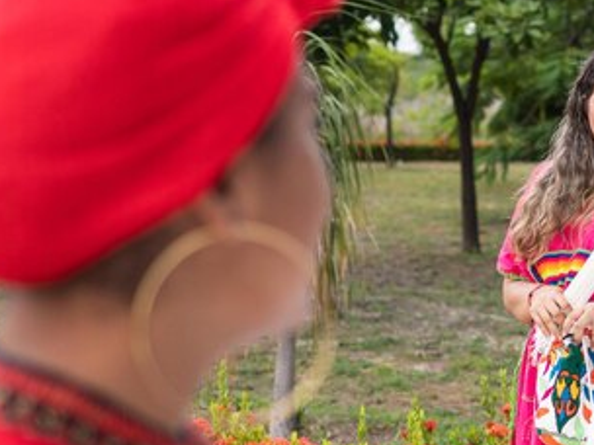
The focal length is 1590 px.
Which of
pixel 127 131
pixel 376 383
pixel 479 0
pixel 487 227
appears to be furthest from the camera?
pixel 487 227

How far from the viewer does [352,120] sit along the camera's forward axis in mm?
6253

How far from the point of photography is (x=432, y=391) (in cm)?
993

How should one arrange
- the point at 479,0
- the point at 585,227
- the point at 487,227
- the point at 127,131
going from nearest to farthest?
1. the point at 127,131
2. the point at 585,227
3. the point at 479,0
4. the point at 487,227

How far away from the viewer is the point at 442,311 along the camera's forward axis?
43.6 feet

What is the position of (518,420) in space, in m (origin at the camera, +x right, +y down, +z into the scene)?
(0.58, 0.52, 4.14)

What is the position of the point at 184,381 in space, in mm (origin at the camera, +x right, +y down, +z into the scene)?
(-79, 112, 1118)

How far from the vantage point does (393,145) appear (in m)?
43.4

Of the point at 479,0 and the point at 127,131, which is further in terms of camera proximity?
the point at 479,0

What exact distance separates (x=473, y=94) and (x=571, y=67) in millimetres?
2140

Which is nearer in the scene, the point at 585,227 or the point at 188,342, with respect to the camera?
the point at 188,342

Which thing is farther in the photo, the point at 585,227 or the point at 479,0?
the point at 479,0

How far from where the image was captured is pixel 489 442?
5966 mm

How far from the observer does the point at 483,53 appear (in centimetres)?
1703

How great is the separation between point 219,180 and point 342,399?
874 centimetres

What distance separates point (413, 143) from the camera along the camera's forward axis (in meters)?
45.4

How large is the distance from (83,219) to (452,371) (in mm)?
9677

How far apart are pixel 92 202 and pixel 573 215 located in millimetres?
3138

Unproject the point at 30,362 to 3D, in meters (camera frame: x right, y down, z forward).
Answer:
(-0.18, 0.09, 1.08)

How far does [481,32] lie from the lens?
14.1 metres

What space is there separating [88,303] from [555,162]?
10.4ft

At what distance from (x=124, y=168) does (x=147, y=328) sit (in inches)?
5.0

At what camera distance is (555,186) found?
13.4ft
